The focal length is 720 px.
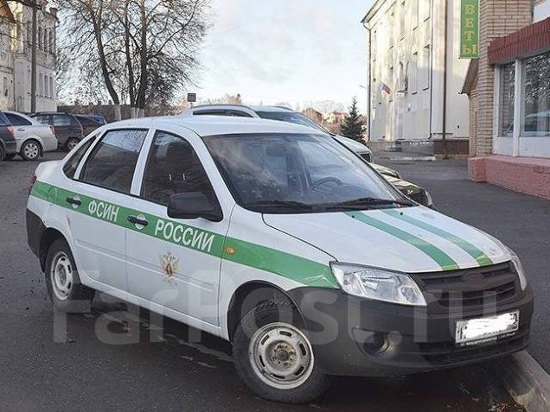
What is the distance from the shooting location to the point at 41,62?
60625 millimetres

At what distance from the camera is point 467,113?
34375mm

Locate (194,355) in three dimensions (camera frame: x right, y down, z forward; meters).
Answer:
(-0.58, 1.07, 5.12)

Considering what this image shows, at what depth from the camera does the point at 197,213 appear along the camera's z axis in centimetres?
451

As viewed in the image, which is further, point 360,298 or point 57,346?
point 57,346

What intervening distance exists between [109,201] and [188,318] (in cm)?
124

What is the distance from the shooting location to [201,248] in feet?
14.9

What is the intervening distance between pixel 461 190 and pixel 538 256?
27.7 feet

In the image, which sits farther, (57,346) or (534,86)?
(534,86)

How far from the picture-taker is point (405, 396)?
446 cm

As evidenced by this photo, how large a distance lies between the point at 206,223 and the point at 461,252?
1.58 m

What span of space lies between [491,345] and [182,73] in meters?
43.0

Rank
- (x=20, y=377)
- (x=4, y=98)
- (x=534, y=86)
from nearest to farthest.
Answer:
1. (x=20, y=377)
2. (x=534, y=86)
3. (x=4, y=98)

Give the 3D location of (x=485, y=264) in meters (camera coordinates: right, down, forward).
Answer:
(1.22, 0.34, 4.15)

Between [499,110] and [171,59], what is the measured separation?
29.7 meters

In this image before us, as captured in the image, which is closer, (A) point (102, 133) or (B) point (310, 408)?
(B) point (310, 408)

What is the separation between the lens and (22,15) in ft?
163

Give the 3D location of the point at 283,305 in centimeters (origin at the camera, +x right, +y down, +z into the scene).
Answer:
(5, 57, 411)

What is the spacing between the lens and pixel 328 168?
524 cm

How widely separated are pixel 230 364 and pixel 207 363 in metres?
0.17

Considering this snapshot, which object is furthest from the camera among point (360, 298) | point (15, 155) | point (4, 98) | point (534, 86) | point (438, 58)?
point (4, 98)

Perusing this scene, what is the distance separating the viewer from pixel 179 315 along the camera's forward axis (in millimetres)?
4793

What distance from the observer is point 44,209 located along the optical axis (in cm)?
618
